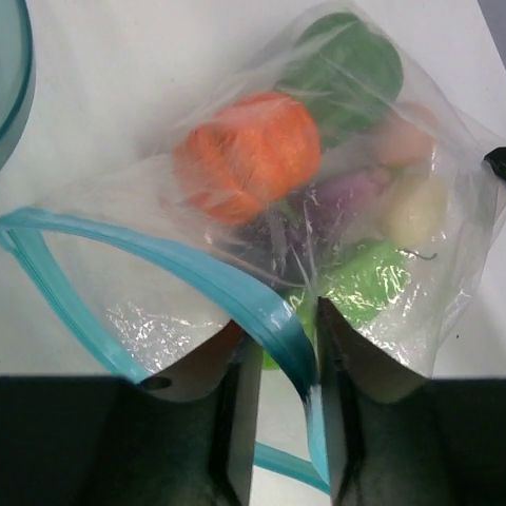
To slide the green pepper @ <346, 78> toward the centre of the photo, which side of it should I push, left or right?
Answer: right
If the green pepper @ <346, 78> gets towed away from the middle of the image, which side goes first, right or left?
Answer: right
